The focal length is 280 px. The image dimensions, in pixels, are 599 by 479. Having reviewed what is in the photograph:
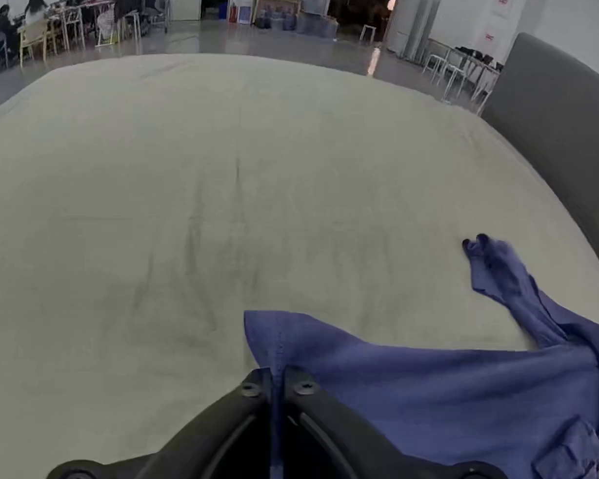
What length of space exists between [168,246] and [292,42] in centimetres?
498.1

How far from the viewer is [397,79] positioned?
3.596m

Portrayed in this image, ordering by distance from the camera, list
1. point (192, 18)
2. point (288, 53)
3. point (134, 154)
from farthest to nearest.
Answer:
point (192, 18), point (288, 53), point (134, 154)

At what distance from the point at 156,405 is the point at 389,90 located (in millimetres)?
1125

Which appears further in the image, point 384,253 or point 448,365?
point 384,253

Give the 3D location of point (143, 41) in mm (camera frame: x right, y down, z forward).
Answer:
(-2287, -3085, 3086)

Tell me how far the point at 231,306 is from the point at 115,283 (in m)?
0.130

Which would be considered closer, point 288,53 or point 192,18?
point 288,53

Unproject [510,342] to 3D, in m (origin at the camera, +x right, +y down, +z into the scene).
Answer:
(0.308, 0.143, 0.309)

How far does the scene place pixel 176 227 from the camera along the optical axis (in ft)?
1.034

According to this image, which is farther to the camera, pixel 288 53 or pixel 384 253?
pixel 288 53

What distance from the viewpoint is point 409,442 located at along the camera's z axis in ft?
0.537

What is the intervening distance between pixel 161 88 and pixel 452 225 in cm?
73.0

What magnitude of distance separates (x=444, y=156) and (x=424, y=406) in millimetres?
620

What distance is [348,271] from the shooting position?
1.077 ft

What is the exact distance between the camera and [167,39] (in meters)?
3.215

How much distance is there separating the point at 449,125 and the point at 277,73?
1.988 ft

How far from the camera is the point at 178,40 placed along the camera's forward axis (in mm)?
3191

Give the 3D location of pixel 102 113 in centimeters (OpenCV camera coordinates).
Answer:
(-42.8, -28.5, 46.9)

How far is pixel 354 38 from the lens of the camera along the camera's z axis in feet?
19.322

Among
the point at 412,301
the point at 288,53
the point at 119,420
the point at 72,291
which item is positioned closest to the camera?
the point at 119,420

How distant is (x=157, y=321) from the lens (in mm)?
238

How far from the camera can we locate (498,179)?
2.116 feet
